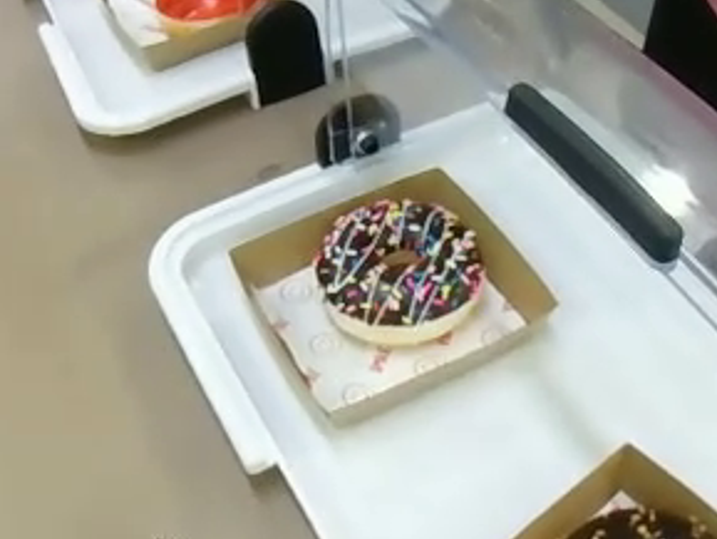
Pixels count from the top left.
- In three-dimensional space, how far apart are the surface at (380,438) and the surface at (589,279)? Report lengths in m. Answer in JSON.
- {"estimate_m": 0.162}
- In three-dimensional space, how far apart are the surface at (455,522) and the surface at (475,31)? Report lengths in m. Answer in JSON.
- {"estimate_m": 0.232}
- In three-dimensional space, how far apart are the surface at (279,80) and the surface at (50,135)? Report lengths in m. Answer in JSON.
- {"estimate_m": 0.179}
